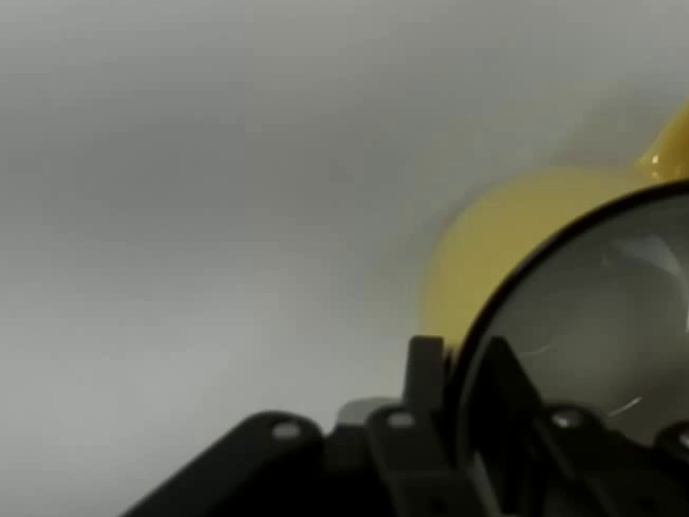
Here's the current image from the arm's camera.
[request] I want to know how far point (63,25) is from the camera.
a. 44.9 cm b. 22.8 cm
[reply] b. 22.8 cm
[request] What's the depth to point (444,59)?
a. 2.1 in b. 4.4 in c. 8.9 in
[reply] c. 8.9 in
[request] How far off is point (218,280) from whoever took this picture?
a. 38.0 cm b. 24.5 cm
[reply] b. 24.5 cm
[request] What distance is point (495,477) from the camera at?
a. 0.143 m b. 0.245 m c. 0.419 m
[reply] a. 0.143 m
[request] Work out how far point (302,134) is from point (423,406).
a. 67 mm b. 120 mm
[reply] b. 120 mm
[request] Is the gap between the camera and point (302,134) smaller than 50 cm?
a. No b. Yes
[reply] b. Yes
